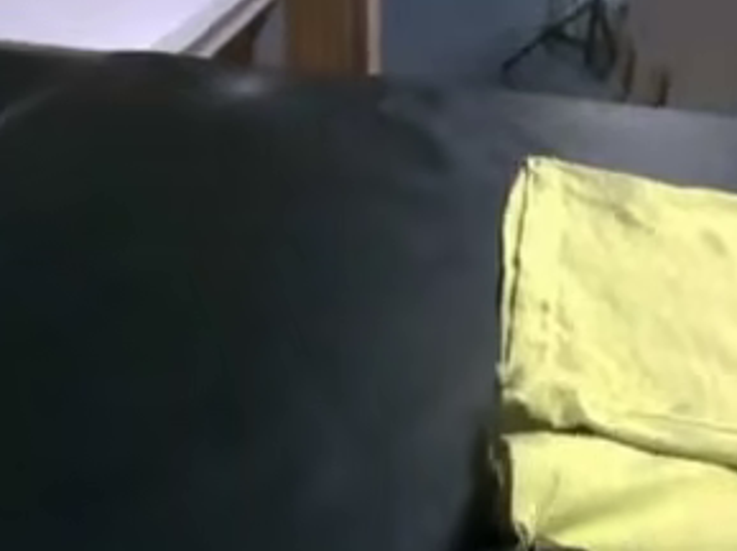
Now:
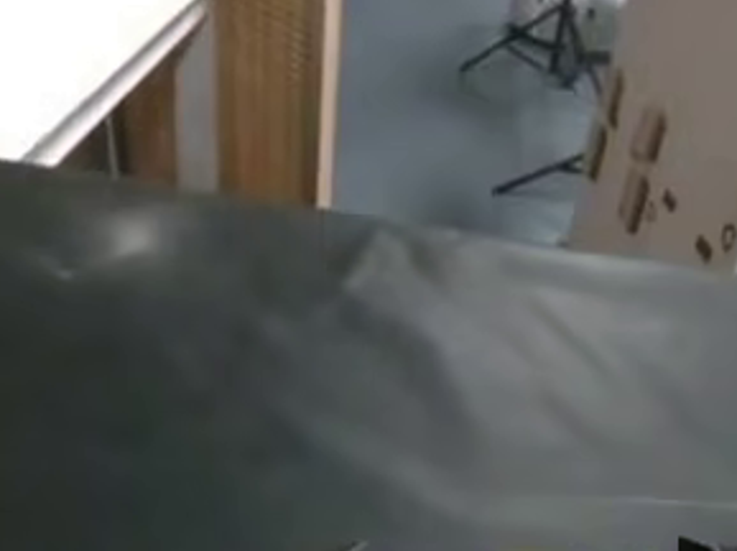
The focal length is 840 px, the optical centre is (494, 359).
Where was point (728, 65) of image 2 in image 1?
[713, 20]
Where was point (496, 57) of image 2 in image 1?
[534, 54]
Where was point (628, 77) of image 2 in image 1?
[638, 47]
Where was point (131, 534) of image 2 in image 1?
[263, 190]
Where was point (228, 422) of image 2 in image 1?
[310, 156]
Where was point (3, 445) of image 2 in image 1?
[193, 160]
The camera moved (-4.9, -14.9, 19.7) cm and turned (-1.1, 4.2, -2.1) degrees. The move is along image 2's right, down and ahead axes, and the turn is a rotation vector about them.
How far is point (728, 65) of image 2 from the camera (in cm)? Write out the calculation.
Match in image 1: (713, 20)
Lens distortion: small
Without the rotation = (713, 20) rotated by (1.1, -4.2, 2.1) degrees = (662, 14)
Shift in x = 662 − 728 = -66 px
Pixels from centre = 662 − 494 = 168 px
Depth = (focal length × move right − pixels from centre × move ahead) / shift = (840 × (-4.9) − 168 × 19.7) / (-66) = (-4116 − 3309.6) / (-66) = -7425.6 / (-66) = 112.5 cm
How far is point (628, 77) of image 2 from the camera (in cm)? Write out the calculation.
Match in image 1: (638, 47)
Lens distortion: small
Without the rotation = (638, 47) rotated by (1.1, -4.2, 2.1) degrees = (588, 36)
Shift in y = 36 − 77 = -41 px
Pixels from centre = 36 − 359 = -323 px
Depth = (focal length × move down − pixels from centre × move ahead) / shift = (840 × (-14.9) − (-323) × 19.7) / (-41) = (-12516 − (-6363.1)) / (-41) = -6152.9 / (-41) = 150.1 cm
